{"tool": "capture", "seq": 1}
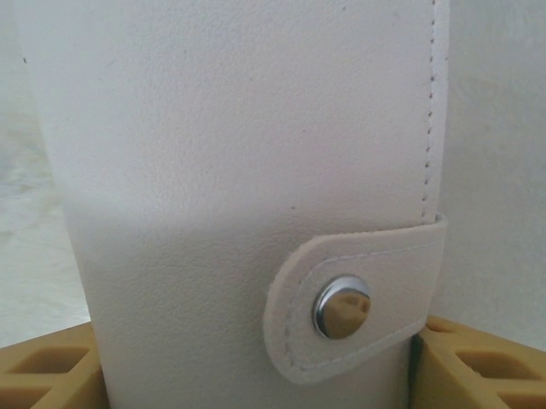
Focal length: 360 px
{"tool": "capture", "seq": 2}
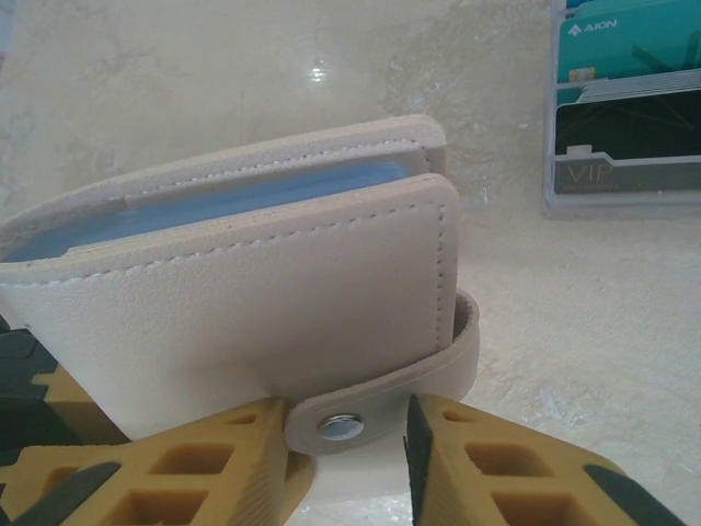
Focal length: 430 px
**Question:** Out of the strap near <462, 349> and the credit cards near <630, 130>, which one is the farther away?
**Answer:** The credit cards.

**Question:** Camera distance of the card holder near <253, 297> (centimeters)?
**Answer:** 7.1 cm.

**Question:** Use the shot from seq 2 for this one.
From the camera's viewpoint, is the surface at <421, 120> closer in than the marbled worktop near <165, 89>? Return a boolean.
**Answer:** True

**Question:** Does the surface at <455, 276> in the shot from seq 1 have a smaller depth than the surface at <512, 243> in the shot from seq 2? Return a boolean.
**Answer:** True

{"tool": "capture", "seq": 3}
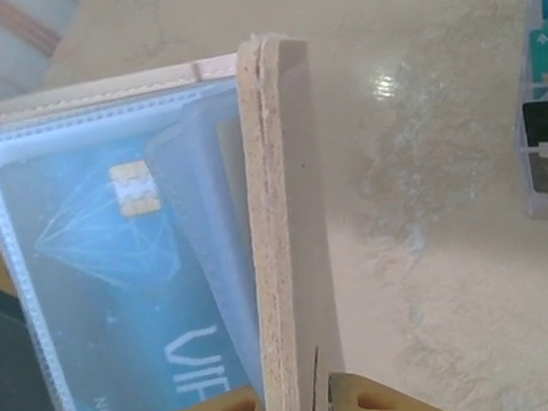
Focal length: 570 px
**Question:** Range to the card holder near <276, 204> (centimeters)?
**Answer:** 6.3 cm.

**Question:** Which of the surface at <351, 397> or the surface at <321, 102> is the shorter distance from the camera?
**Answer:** The surface at <351, 397>.

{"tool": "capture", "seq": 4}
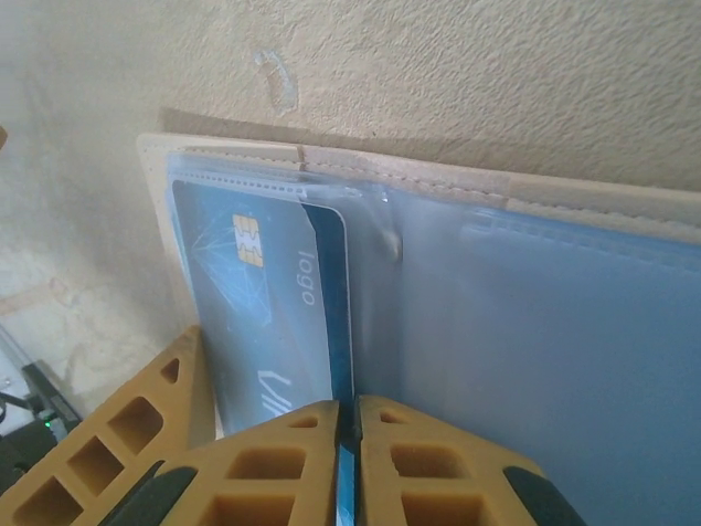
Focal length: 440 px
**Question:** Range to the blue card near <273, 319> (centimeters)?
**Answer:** 10.2 cm.

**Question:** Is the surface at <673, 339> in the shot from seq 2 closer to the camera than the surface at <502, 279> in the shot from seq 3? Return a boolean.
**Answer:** True

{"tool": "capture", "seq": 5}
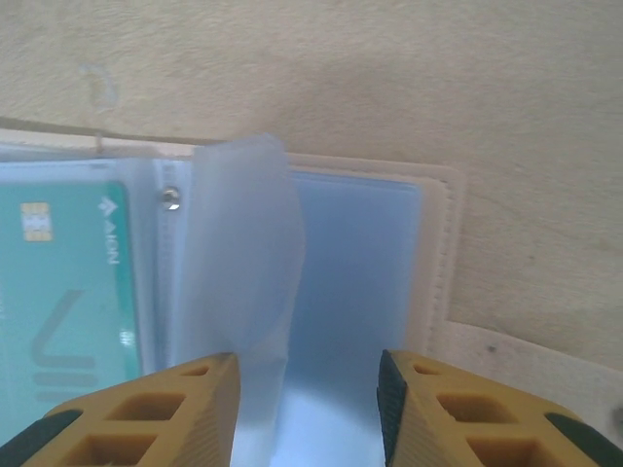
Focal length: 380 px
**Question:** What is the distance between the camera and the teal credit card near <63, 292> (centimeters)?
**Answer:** 11.1 cm.

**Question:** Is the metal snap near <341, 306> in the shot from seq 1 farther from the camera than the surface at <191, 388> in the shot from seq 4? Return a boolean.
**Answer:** False

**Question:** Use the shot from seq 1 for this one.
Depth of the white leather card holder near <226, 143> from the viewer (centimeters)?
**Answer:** 5.1 cm.

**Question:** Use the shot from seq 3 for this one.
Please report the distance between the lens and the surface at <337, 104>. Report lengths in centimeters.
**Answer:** 41.2 cm.

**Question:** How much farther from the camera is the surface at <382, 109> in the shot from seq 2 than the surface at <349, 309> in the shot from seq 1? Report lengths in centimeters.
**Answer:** 23.6 cm.

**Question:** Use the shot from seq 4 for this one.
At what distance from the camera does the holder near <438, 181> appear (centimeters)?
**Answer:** 7.3 cm.

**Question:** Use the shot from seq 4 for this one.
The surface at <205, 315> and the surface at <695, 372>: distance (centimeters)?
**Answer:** 10.8 cm.

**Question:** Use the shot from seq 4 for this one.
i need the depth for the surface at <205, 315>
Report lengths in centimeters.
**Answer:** 12.2 cm.

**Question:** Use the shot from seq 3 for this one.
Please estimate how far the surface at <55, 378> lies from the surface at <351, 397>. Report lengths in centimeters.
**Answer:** 7.6 cm.

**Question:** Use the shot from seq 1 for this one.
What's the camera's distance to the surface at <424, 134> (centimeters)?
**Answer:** 6.0 cm.

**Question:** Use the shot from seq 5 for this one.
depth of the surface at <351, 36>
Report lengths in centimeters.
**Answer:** 9.9 cm.

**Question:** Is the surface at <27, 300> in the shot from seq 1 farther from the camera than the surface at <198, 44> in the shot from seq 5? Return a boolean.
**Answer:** True

